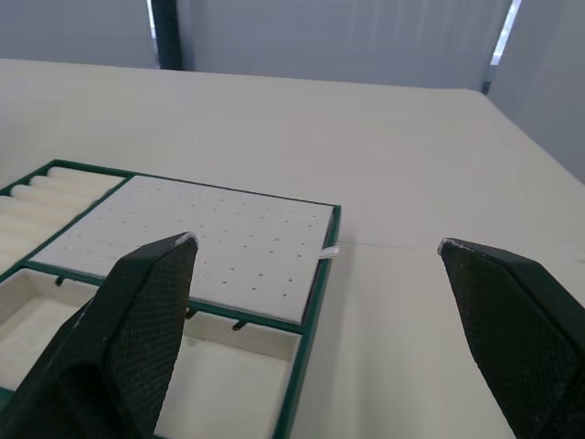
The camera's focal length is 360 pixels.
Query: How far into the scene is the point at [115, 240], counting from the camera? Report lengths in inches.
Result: 7.3
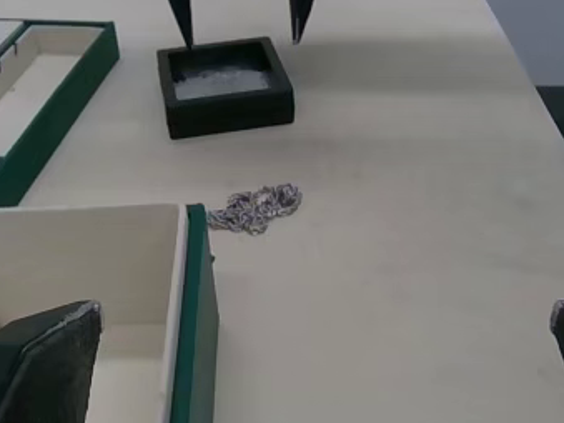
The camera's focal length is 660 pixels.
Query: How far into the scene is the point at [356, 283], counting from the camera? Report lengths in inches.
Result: 10.0
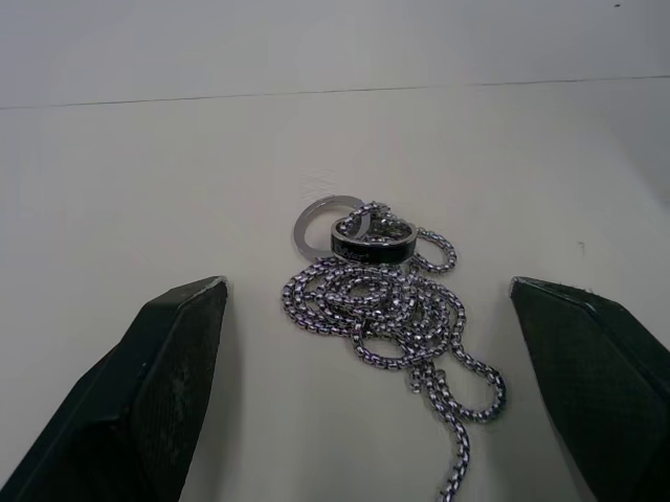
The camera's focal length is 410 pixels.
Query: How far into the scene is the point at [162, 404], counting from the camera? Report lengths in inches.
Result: 2.5
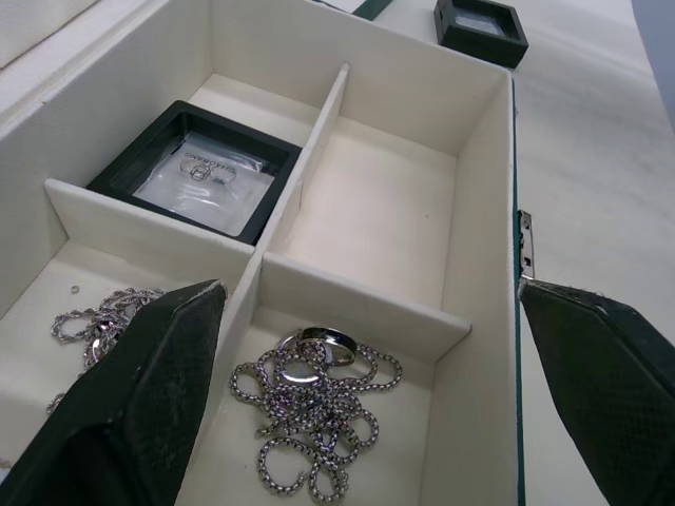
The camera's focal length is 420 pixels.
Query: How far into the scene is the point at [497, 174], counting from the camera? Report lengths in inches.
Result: 6.6
